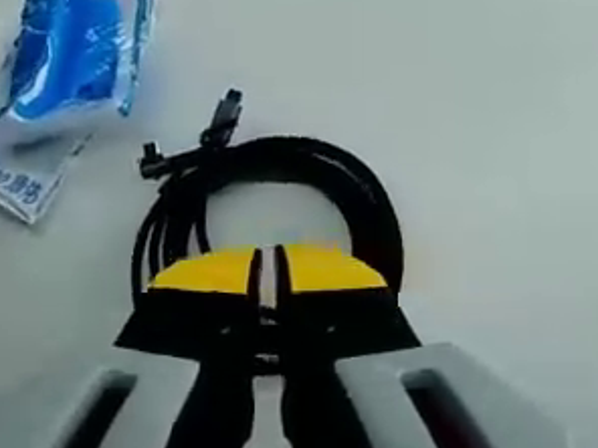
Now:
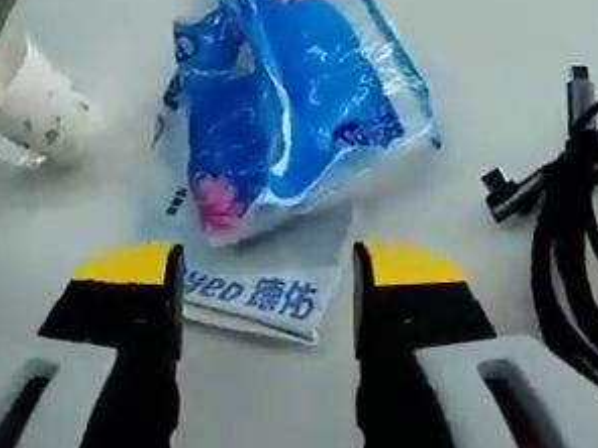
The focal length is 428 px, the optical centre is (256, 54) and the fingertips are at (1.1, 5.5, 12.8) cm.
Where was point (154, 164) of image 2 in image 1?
out of view
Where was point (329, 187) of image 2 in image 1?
[51, 122]
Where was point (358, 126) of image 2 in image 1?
[91, 89]
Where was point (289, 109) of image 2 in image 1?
[50, 67]
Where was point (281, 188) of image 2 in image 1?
[24, 112]
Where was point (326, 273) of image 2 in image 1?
[49, 178]
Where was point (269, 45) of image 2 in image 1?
[62, 22]
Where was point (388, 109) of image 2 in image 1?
[112, 83]
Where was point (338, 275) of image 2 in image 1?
[53, 181]
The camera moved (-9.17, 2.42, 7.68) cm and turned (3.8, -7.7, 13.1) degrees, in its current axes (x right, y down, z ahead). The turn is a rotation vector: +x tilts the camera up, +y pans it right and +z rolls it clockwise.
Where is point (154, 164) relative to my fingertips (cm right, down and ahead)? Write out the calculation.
In image 1: out of view, so can't triangulate
Estimated depth ≈ 22.5 cm
Right of the camera ≈ -5.6 cm
Down from the camera ≈ 6.1 cm
Offset = (right, down, depth) - fingertips = (-5.6, 6.1, 22.5) - (1.1, 5.5, 12.8) = (-6.7, 0.6, 9.7) cm
Between the fingers? no
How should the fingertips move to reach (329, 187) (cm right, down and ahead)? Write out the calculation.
In image 1: (51, 122)
Lens distortion: too large to triangulate
Estimated depth ≈ 14.3 cm
Right of the camera ≈ 2.6 cm
Down from the camera ≈ 4.7 cm
Offset = (right, down, depth) - fingertips = (2.6, 4.7, 14.3) - (1.1, 5.5, 12.8) = (1.5, -0.8, 1.5) cm
Between the fingers? no
